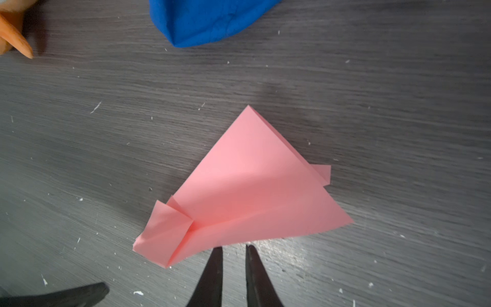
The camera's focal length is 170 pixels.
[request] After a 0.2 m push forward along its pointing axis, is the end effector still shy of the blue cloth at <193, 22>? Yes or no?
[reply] no
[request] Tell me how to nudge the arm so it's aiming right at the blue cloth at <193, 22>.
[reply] 0.028 m left, 0.112 m up
